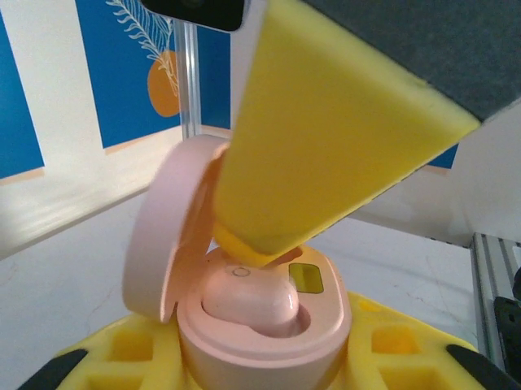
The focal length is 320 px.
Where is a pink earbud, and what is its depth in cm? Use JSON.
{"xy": [256, 298], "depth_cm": 6.6}
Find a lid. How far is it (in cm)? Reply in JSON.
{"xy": [171, 239], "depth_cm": 5.5}
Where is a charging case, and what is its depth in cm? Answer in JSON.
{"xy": [229, 357], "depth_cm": 5.7}
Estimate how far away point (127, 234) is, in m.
0.617
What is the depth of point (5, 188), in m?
0.536
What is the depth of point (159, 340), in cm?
6.4
